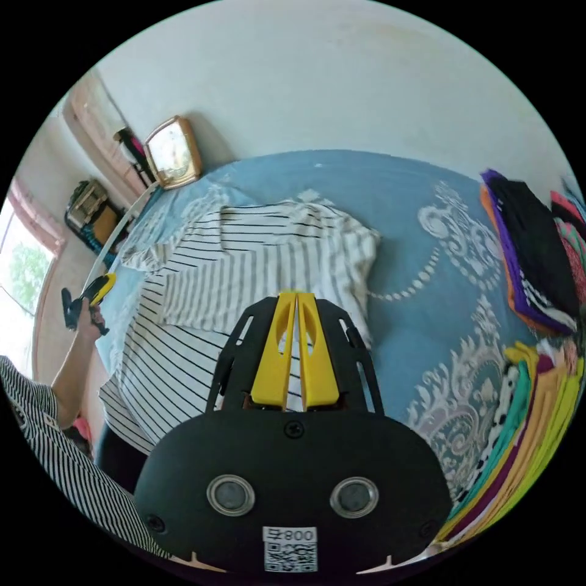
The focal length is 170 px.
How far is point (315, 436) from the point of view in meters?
0.04

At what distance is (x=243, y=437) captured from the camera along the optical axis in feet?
0.14

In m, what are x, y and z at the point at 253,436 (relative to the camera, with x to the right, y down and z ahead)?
(-0.013, 0.042, 0.042)

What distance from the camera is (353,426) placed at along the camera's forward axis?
1.77 inches

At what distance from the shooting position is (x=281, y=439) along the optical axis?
0.138 ft

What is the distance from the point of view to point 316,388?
64mm

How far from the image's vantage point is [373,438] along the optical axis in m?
0.04

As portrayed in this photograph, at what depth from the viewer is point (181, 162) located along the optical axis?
0.80m

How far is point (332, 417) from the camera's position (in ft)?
0.16

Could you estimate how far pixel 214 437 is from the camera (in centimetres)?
4.0
